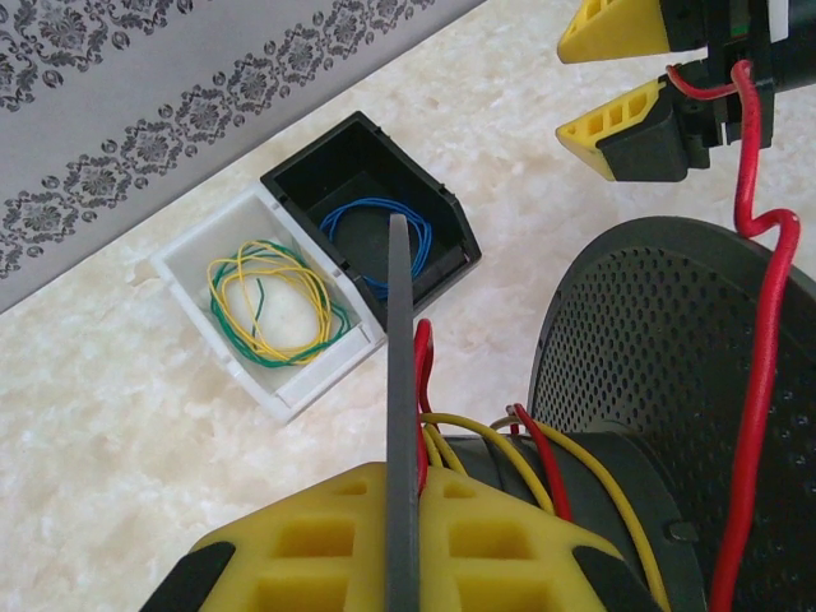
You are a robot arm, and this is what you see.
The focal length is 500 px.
width (the white box seen at [253, 216]) = 12 cm
longest extent of the white box seen at [253, 216] = 19 cm
the white box seen at [253, 216] camera distance = 47 cm
